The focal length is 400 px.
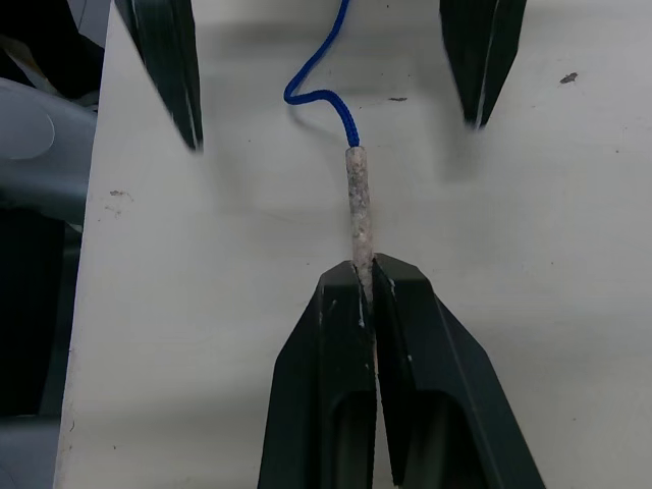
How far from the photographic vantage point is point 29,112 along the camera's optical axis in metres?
0.284

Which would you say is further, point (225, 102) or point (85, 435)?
point (225, 102)

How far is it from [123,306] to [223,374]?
36mm

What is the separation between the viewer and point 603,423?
103 millimetres

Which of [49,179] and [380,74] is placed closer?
[380,74]

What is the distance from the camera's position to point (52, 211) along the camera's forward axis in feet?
1.013

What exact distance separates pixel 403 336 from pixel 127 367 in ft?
0.269

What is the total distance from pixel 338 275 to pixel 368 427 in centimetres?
3.3

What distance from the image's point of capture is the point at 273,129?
0.133 m

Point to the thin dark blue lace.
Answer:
(356, 209)

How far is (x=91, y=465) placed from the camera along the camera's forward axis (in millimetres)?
102

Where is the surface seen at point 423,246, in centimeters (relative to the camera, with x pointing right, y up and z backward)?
(2.9, -0.1, -11.8)

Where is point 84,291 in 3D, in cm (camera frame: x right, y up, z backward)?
(-7.1, -1.4, -11.7)

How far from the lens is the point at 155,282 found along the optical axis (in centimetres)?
11.7

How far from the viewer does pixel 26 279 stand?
0.962ft

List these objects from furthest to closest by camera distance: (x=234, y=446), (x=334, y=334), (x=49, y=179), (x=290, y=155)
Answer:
(x=49, y=179), (x=290, y=155), (x=234, y=446), (x=334, y=334)

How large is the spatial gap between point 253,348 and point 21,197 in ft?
0.895

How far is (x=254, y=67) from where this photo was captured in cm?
14.1
